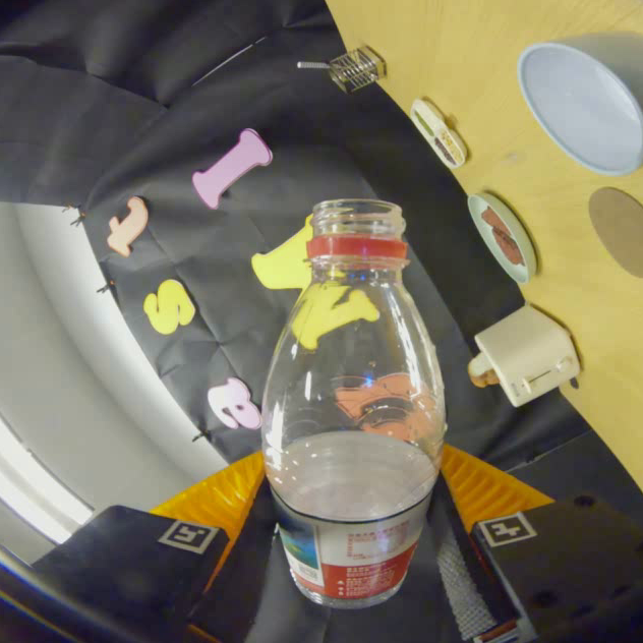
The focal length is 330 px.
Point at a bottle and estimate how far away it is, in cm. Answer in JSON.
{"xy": [353, 427], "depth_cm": 8.6}
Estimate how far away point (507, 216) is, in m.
0.461
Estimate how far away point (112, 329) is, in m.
1.346
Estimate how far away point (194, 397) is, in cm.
127.1
